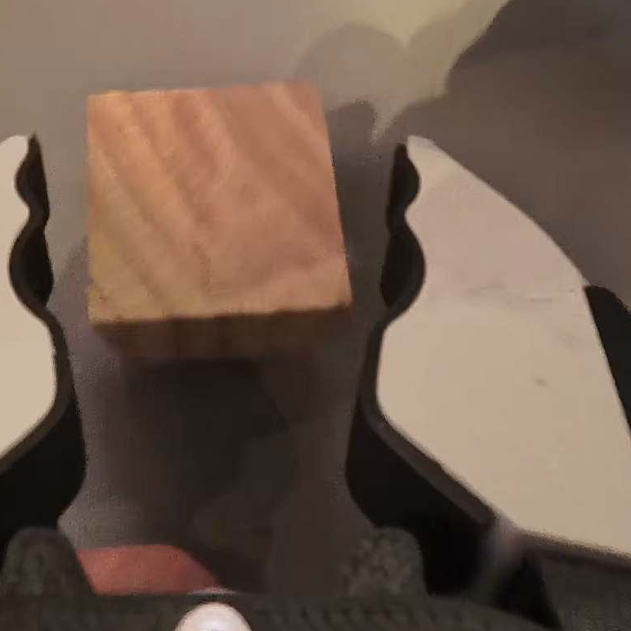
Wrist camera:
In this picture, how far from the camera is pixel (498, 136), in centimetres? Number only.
20.0

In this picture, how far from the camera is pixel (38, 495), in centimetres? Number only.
7.2

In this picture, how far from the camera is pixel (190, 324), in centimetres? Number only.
12.9

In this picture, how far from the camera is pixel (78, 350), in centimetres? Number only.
16.8

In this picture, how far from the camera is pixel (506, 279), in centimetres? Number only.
9.5

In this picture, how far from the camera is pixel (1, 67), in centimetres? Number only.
18.0

